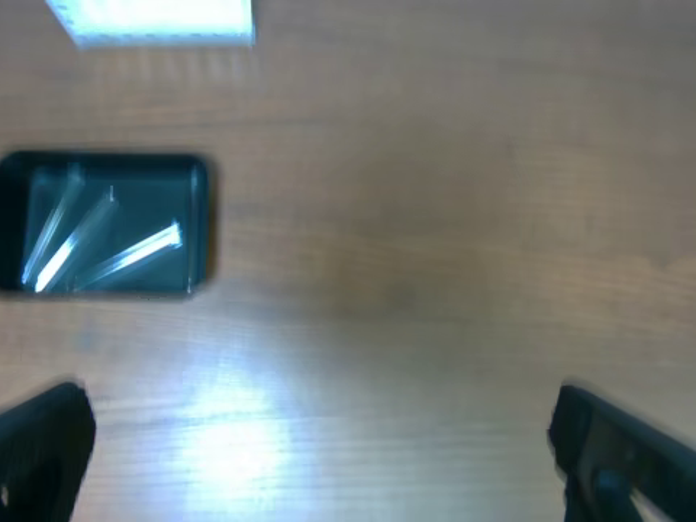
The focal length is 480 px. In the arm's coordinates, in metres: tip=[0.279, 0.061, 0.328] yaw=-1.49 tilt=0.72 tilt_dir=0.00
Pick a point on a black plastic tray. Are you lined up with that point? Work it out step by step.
Black plastic tray: at (155, 183)
Spot straight below the gripper: (293, 379)
Offset right in the picture ~ -0.139 m
Offset up in the picture ~ 0.179 m
Picture right, in the arm's axes = (cos(yaw), sin(yaw)) = (cos(-1.49), sin(-1.49)) = (0.081, -0.997)
Picture up, in the arm's axes = (-sin(yaw), cos(yaw)) = (0.997, 0.081)
Move = offset right * picture right + offset up * picture up = -0.139 * (0.081, -0.997) + 0.179 * (0.997, 0.081) = (0.167, 0.153) m
Goal = tip + move = (0.279, 0.061) + (0.167, 0.153) = (0.446, 0.214) m
Distance to move = sqrt(0.167**2 + 0.153**2) = 0.226 m
Lined up (within 0.02 m)? 0.226 >= 0.02, so no
